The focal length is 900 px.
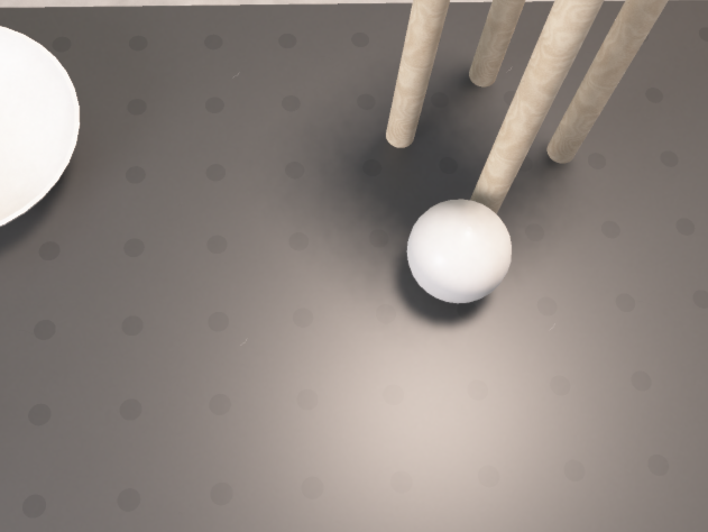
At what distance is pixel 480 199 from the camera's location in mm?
584

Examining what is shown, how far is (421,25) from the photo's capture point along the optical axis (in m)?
0.514

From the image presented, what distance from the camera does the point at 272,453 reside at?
1.805 ft

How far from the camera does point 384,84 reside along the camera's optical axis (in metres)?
0.660

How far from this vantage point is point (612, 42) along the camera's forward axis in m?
0.523

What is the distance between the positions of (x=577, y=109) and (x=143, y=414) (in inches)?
13.38

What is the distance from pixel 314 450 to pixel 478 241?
0.535 ft

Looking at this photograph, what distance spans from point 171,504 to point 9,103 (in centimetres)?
30.1

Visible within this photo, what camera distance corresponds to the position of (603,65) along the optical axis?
1.774 feet

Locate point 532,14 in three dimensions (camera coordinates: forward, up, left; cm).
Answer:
(69.5, 19.6, -13.9)

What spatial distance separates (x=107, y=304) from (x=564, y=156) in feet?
1.086

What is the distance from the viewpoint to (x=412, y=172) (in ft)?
2.077

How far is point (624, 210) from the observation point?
63.4 centimetres

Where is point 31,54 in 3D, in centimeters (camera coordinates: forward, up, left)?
(61.1, 14.4, 21.9)

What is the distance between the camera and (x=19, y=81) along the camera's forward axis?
62.2 centimetres

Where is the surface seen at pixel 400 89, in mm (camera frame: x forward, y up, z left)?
(579, 114, -30)
